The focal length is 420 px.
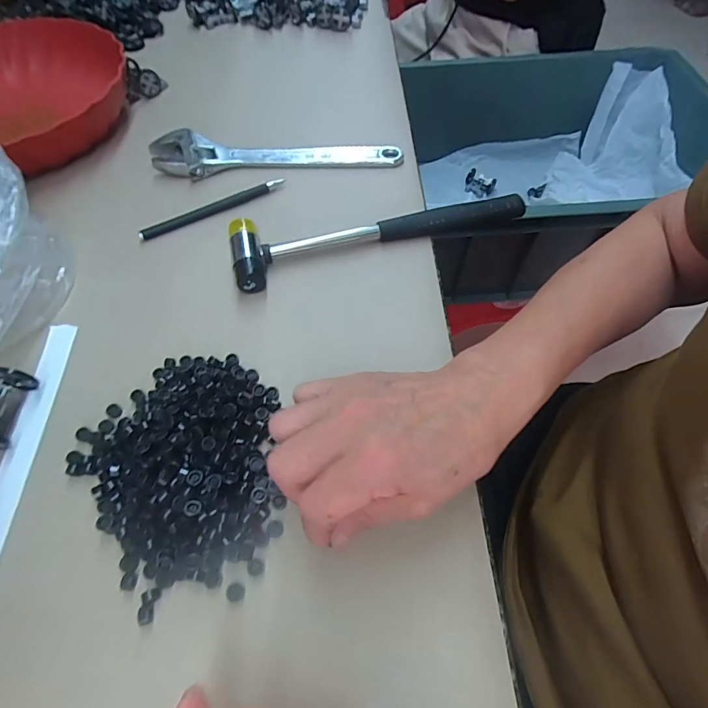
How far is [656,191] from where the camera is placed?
658 mm

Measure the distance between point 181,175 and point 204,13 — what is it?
0.338m

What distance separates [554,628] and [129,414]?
0.982 ft

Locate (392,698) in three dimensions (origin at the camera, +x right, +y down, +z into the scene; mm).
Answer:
(18, 167, 205)

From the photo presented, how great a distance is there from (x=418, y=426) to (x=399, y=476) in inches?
0.99

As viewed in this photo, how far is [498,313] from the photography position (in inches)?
27.28

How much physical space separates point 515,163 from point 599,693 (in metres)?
0.784

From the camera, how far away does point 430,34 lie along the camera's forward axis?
892mm

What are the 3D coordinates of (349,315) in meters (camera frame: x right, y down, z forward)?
(-0.003, -0.030, 0.334)

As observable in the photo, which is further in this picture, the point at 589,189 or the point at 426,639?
the point at 589,189

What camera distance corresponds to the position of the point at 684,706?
0.199 meters

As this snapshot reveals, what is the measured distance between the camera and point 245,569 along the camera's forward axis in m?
0.234

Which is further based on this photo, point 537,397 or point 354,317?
point 354,317

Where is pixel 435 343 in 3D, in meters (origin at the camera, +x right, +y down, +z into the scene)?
(0.061, -0.008, 0.314)

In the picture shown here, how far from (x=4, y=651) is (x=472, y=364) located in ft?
0.945

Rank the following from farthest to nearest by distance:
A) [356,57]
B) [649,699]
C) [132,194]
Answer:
[356,57]
[132,194]
[649,699]

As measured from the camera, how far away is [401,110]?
0.477m

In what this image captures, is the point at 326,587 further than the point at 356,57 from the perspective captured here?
No

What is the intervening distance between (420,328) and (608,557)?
185mm

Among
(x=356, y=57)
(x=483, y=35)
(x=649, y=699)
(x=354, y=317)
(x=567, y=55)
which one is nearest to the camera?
(x=649, y=699)

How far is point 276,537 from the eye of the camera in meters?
0.242

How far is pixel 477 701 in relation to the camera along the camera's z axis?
20.2 centimetres

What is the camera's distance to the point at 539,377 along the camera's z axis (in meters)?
0.230
